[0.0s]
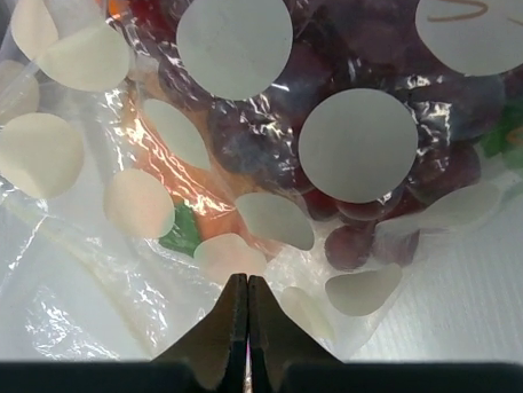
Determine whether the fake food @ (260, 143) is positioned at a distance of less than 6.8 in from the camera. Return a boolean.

true

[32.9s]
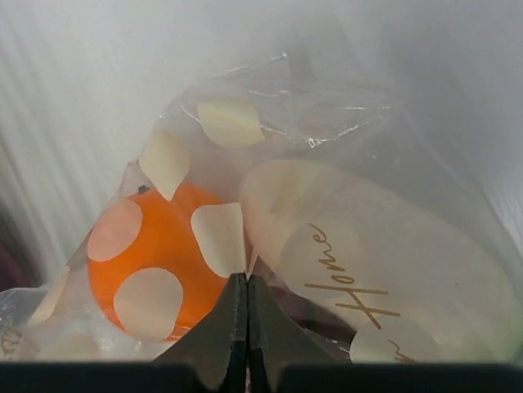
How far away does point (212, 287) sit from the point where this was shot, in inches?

about 6.1 in

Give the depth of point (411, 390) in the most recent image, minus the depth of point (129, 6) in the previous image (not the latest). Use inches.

-3.6 in

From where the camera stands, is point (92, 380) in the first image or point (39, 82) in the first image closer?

point (92, 380) in the first image

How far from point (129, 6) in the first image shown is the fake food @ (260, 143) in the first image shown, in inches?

about 2.0 in

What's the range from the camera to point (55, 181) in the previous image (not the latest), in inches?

about 5.8 in

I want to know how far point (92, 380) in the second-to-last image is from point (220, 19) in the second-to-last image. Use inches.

about 4.0 in

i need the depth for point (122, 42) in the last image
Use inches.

about 10.2 in

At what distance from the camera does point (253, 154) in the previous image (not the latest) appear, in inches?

about 5.0 in

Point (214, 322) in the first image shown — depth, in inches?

about 3.9 in

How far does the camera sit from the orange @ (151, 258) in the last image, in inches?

about 6.3 in

